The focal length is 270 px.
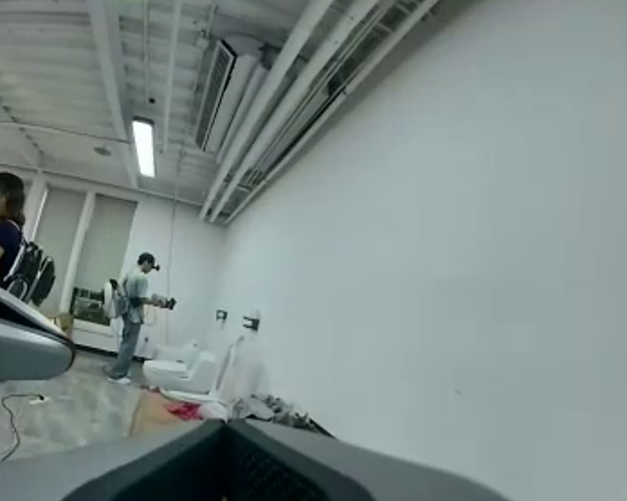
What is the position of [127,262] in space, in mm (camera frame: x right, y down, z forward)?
(-2814, 117, 3506)

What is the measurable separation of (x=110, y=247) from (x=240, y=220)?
2140 millimetres

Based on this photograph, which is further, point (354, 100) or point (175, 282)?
point (175, 282)

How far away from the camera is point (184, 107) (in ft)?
7.109

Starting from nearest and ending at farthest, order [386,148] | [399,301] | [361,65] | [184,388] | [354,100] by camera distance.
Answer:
[399,301]
[386,148]
[361,65]
[354,100]
[184,388]

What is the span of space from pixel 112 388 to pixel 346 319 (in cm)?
264.6

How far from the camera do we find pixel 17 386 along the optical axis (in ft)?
4.022

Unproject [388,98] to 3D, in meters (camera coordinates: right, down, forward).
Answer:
(0.402, -0.755, 1.352)

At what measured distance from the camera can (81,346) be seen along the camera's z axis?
286.2 centimetres

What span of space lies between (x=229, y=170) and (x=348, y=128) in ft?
4.708

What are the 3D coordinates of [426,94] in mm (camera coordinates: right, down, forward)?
(497, -646, 1115)

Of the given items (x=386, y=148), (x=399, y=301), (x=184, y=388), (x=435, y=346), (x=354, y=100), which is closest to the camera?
(x=435, y=346)

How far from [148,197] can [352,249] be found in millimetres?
3867

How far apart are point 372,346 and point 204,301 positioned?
3462 mm

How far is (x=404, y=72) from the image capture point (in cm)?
125.9

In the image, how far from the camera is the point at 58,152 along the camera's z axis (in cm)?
271.2

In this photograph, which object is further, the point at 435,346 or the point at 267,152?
the point at 267,152

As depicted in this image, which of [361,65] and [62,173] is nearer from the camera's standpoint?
[361,65]

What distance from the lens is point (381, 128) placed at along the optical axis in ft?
4.458

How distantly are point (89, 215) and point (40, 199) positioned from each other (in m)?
0.907

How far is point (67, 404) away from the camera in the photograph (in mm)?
1393

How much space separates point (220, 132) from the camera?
86.42 inches

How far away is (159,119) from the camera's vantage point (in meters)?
2.291
